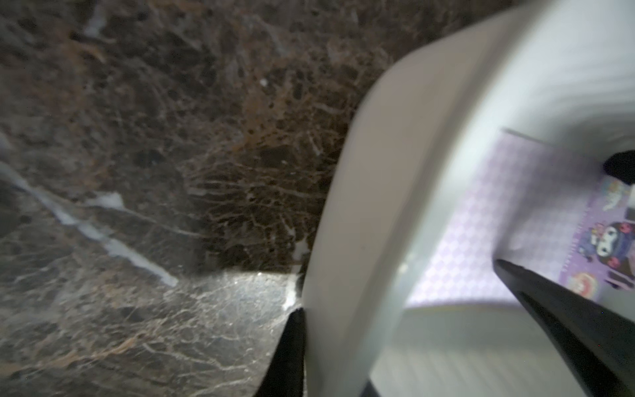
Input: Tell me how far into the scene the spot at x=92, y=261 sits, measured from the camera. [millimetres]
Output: Around 88 mm.
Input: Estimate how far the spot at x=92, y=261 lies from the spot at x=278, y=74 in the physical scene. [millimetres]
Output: About 101 mm apart.
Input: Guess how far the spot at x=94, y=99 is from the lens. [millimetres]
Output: Its depth is about 74 mm.
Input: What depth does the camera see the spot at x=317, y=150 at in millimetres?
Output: 96 mm from the camera.
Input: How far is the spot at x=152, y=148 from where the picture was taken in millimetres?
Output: About 82 mm.
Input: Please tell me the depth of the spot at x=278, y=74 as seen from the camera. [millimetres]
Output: The camera is 85 mm from the spot at x=278, y=74.
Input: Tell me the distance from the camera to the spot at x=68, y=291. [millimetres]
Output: Its depth is about 90 mm.
